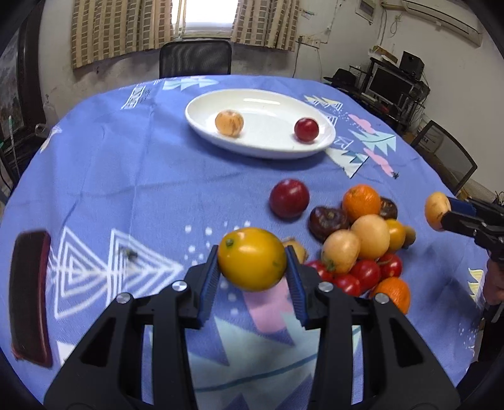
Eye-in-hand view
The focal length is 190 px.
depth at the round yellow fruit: 9.3 cm
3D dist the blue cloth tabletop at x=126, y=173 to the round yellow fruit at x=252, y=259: 20.2 cm
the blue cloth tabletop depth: 20.4 cm
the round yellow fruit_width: 3.7 cm
